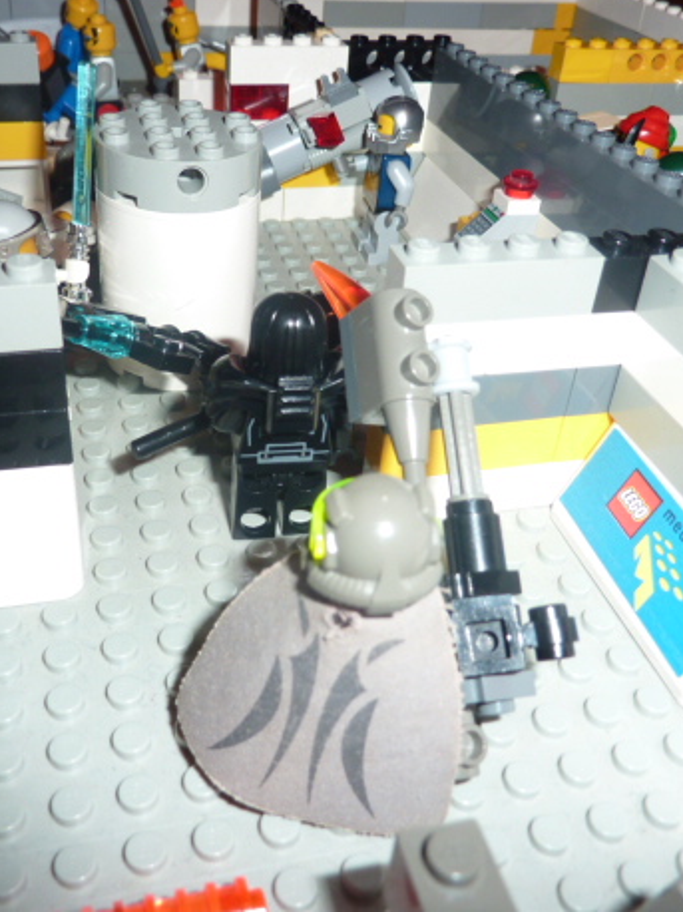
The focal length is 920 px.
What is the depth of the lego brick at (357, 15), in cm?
35.3
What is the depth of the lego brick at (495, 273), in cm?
14.1
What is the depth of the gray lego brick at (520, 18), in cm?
35.4
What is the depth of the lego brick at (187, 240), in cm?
18.6
